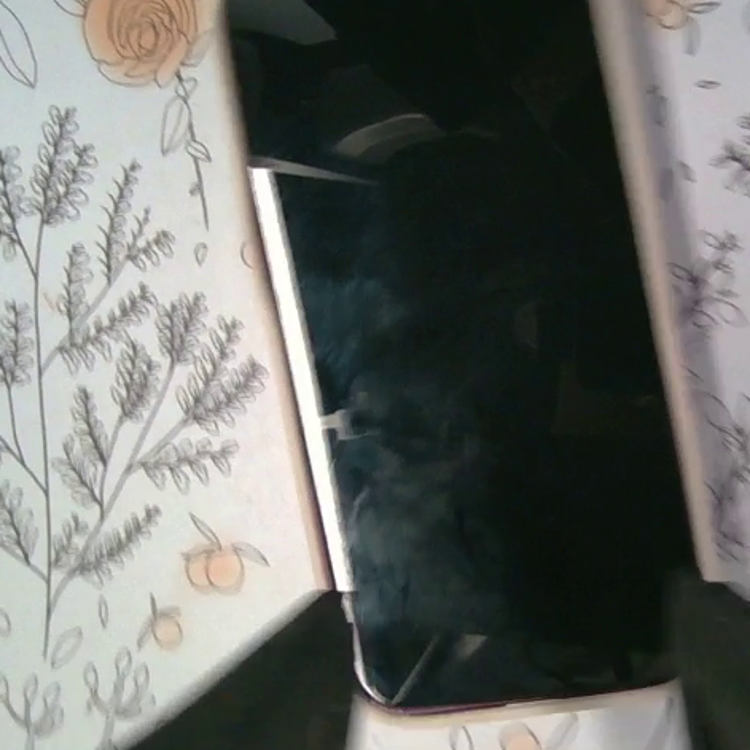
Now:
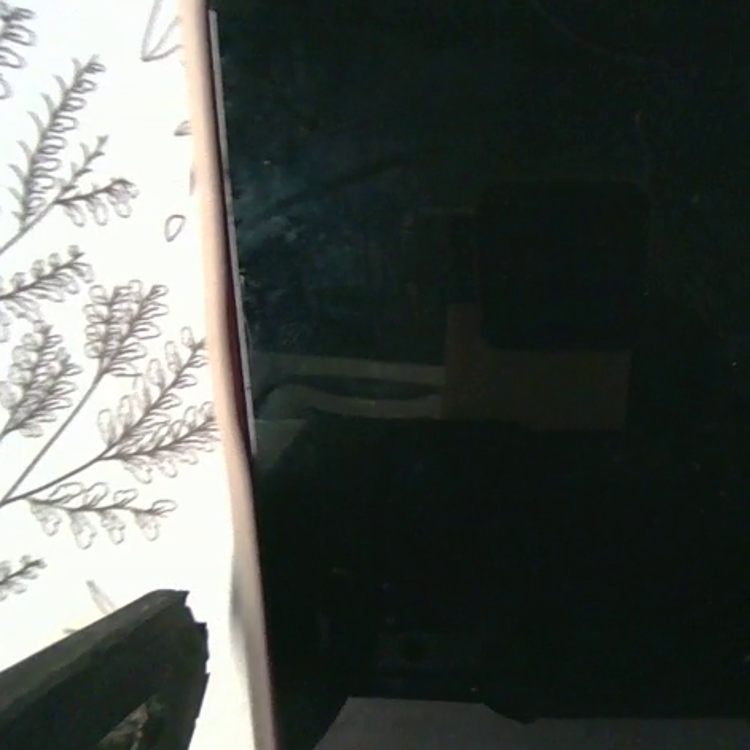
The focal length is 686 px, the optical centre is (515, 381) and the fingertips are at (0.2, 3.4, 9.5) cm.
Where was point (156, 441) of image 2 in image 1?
[215, 400]
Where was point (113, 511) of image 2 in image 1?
[198, 460]
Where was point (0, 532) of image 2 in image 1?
[128, 493]
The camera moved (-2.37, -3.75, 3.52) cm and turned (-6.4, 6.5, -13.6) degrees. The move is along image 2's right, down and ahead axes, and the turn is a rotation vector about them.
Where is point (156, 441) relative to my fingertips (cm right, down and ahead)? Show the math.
In image 1: (215, 400)
Lens distortion: small
Corrected for the turn = (215, 400) rotated by (6.4, -6.5, 13.6) degrees = (128, 237)
Disparity in y = 237 - 441 = -204 px
Pixels from centre = 237 - 381 = -144 px
Depth = (focal length * move down - pixels from centre * move ahead) / disparity = (686 * (-3.75) - (-144) * 3.52) / (-204) = (-2572.5 - (-506.88)) / (-204) = -2065.62 / (-204) = 10.1 cm
Right of the camera = (x - centre x) * depth / focal length = (156 - 515) * 10.1 / 686 = -5.3 cm
Down from the camera = (y - centre y) * depth / focal length = (441 - 381) * 10.1 / 686 = 0.9 cm
From the fingertips = (right, down, depth) - fingertips = (-5.3, 0.9, 10.1) - (0.2, 3.4, 9.5) = (-5.5, -2.5, 0.6) cm
Would closing now pinch that exact spot? no
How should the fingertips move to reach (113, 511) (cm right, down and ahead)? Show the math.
In image 1: (198, 460)
Lens distortion: small
Corrected for the turn = (198, 460) rotated by (6.4, -6.5, 13.6) degrees = (97, 295)
Disparity in y = 295 - 511 = -216 px
Pixels from centre = 295 - 381 = -86 px
Depth = (focal length * move down - pixels from centre * move ahead) / disparity = (686 * (-3.75) - (-86) * 3.52) / (-216) = (-2572.5 - (-302.72)) / (-216) = -2269.78 / (-216) = 10.5 cm
Right of the camera = (x - centre x) * depth / focal length = (113 - 515) * 10.5 / 686 = -6.2 cm
Down from the camera = (y - centre y) * depth / focal length = (511 - 381) * 10.5 / 686 = 2.0 cm
From the fingertips = (right, down, depth) - fingertips = (-6.2, 2.0, 10.5) - (0.2, 3.4, 9.5) = (-6.4, -1.4, 1.0) cm
Would closing now pinch that exact spot? no
